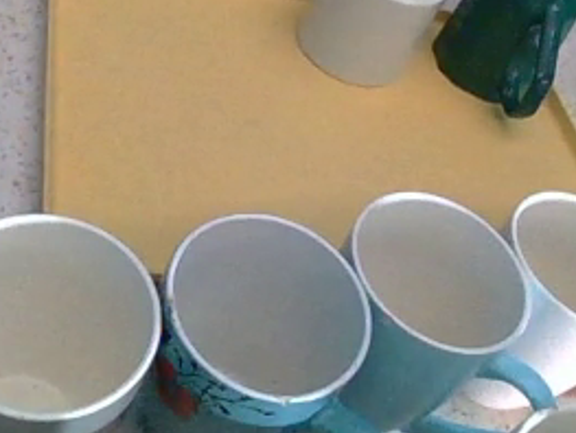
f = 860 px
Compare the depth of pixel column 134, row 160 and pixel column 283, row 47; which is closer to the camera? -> Pixel column 134, row 160 is closer to the camera.
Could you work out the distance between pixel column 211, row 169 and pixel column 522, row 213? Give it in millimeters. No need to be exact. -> It's about 180 mm.
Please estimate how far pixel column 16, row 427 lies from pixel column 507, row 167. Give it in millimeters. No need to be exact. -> Around 405 mm.
